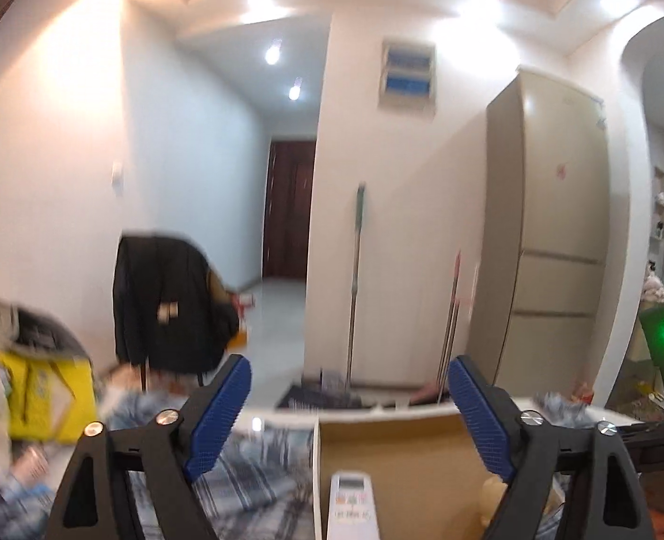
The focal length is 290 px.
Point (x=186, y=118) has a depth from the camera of 6.6ft.
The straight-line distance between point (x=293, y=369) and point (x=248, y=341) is 1.8ft.
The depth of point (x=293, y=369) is 6.2ft.
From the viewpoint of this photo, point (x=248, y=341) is 7.4ft away.
